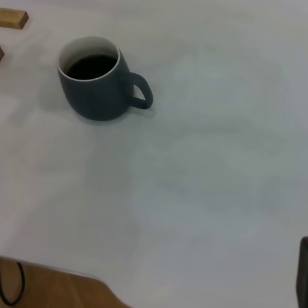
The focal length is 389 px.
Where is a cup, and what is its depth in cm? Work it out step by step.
Location: (98, 83)
Opposite edges: (90, 36), (115, 117)
Size in pixels = √((115 - 90)² + (117 - 36)²) = 85 px
Actual size ≈ 11.5 cm
Distance from the camera = focal length · actual size / size in pixels = 389 · 11.5 / 85 = 52.6 cm
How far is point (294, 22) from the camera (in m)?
0.681
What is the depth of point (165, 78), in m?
0.611
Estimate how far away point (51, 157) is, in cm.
53.6
